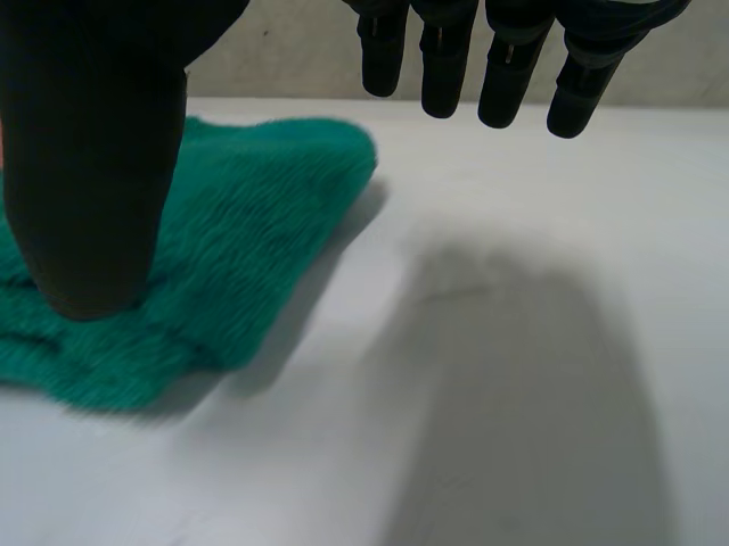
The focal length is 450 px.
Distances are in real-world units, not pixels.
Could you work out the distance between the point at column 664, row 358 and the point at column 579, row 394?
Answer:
Roughly 1.5 inches
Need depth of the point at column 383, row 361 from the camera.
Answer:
Roughly 6.2 inches
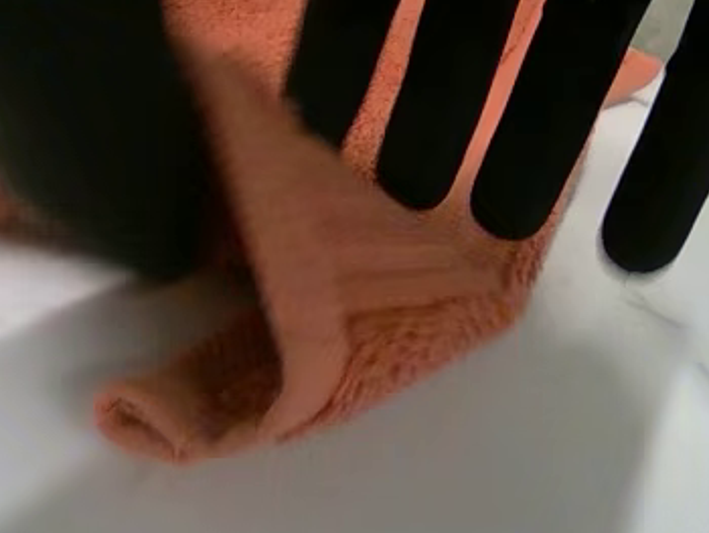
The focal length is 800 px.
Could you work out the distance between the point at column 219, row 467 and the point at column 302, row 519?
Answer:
Roughly 0.5 inches
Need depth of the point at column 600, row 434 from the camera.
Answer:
Roughly 5.9 inches
